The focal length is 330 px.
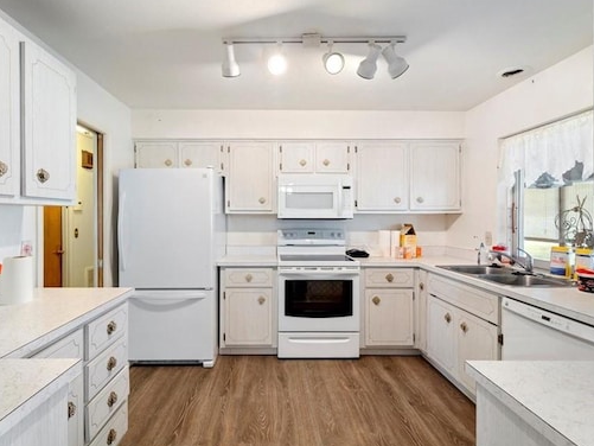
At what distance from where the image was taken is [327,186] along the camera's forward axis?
3276mm

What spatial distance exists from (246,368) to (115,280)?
1403 mm

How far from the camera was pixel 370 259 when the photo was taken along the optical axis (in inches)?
133

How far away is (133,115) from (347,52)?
2.29 meters

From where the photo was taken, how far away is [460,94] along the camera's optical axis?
3.05m

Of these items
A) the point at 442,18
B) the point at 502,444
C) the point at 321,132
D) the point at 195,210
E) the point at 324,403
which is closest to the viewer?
the point at 502,444

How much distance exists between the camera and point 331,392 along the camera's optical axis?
246 cm

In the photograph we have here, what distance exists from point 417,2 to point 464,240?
7.92 ft

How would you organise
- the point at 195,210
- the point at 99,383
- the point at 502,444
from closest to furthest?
the point at 502,444 < the point at 99,383 < the point at 195,210

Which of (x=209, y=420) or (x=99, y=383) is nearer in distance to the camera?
(x=99, y=383)

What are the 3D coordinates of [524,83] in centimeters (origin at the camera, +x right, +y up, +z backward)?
(177, 109, -272)

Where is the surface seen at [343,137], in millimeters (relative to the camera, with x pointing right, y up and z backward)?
(467, 889, -3476)

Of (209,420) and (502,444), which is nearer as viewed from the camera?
(502,444)

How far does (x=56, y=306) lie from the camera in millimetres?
1421

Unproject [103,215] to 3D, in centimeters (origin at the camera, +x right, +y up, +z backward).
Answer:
(-169, 7, -279)

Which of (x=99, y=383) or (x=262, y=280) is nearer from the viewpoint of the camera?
(x=99, y=383)

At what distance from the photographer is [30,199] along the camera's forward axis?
1.42 metres

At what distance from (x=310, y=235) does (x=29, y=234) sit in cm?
242

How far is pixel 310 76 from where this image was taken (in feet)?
8.48

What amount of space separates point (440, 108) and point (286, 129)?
1570 millimetres

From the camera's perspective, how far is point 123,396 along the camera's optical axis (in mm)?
1724

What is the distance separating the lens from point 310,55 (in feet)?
7.36

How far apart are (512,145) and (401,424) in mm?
2389
